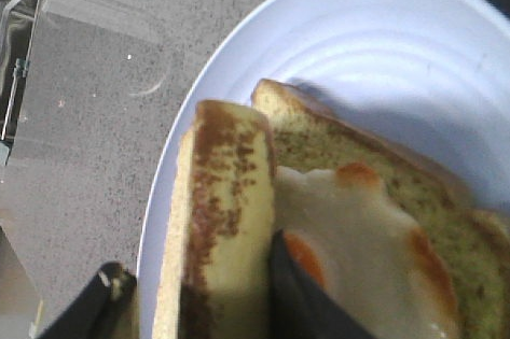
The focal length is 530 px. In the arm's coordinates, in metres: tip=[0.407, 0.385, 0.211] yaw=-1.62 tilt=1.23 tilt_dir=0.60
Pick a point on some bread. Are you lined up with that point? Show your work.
Bread: at (478, 246)
Spot straight below the gripper: (200, 298)
Error right in the picture ~ 0.028 m
Error up in the picture ~ 0.013 m
Picture right, in the arm's axes = (cos(yaw), sin(yaw)) = (cos(-1.62), sin(-1.62)) = (-0.049, -0.999)
Picture up, in the arm's axes = (-sin(yaw), cos(yaw)) = (0.999, -0.049)
Move = error right * picture right + error up * picture up = 0.028 * (-0.049, -0.999) + 0.013 * (0.999, -0.049) = (0.012, -0.029) m
Goal = tip + move = (0.407, 0.385) + (0.012, -0.029) = (0.419, 0.356) m
Distance to move = sqrt(0.012**2 + (-0.029)**2) = 0.031 m
Lined up (within 0.02 m)? 0.031 >= 0.02, so no
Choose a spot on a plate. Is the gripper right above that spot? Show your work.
Plate: at (407, 53)
Spot straight below the gripper: (200, 298)
Error right in the picture ~ 0.016 m
Error up in the picture ~ 0.084 m
Picture right, in the arm's axes = (cos(yaw), sin(yaw)) = (cos(-1.62), sin(-1.62)) = (-0.049, -0.999)
Picture up, in the arm's axes = (-sin(yaw), cos(yaw)) = (0.999, -0.049)
Move = error right * picture right + error up * picture up = 0.016 * (-0.049, -0.999) + 0.084 * (0.999, -0.049) = (0.083, -0.020) m
Goal = tip + move = (0.407, 0.385) + (0.083, -0.020) = (0.490, 0.365) m
Distance to move = sqrt(0.083**2 + (-0.020)**2) = 0.085 m
Lined up (within 0.02 m)? 0.085 >= 0.02, so no
